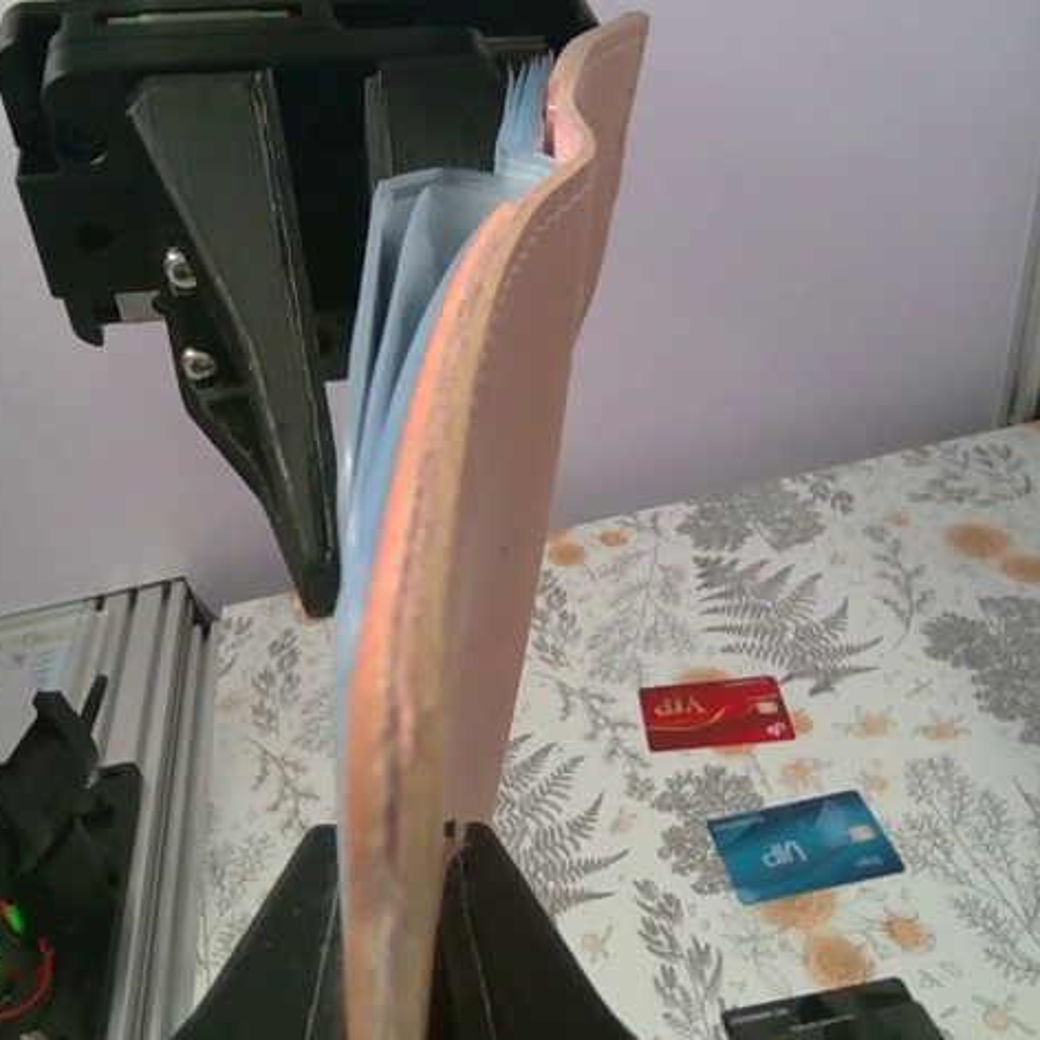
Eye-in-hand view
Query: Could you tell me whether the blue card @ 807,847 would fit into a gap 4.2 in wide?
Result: yes
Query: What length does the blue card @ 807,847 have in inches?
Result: 3.4 in
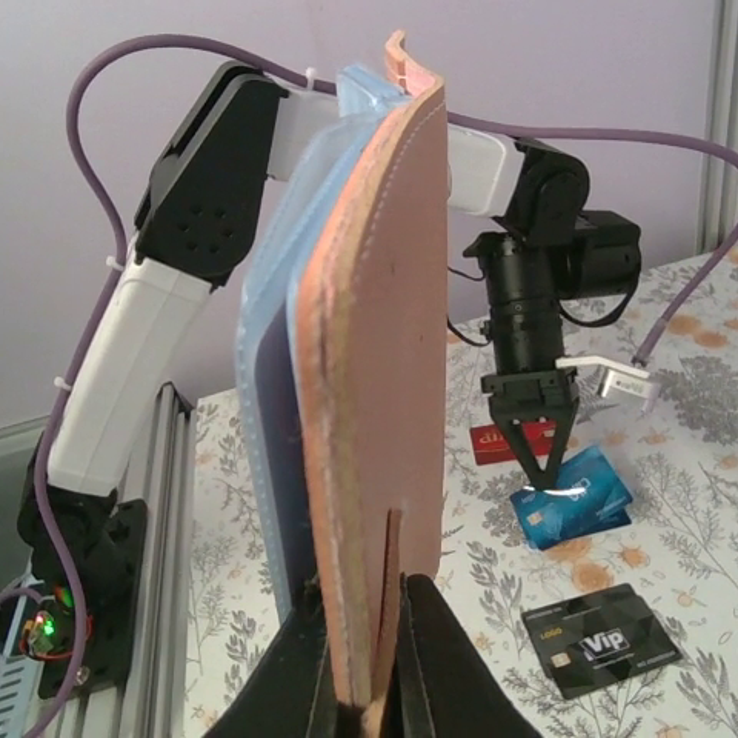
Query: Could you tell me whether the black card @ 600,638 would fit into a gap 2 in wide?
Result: no
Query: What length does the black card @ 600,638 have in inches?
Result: 3.5 in
